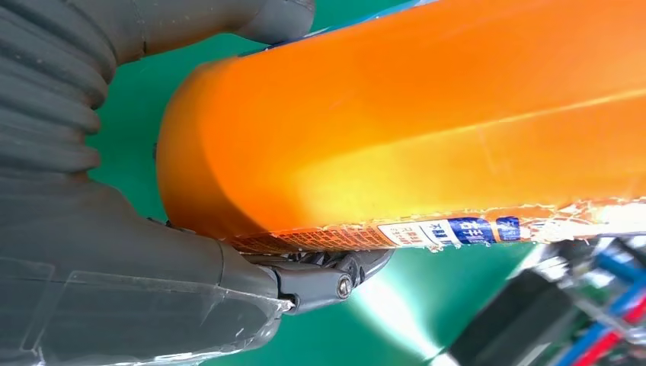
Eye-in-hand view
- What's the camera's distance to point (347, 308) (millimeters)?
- around 379 mm
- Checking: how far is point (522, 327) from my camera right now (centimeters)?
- around 59.9 cm
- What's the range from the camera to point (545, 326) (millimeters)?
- around 595 mm
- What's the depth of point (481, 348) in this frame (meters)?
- around 0.609 m
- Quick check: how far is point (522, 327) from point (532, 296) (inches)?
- around 2.5 in
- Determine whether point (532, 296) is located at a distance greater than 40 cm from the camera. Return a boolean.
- true
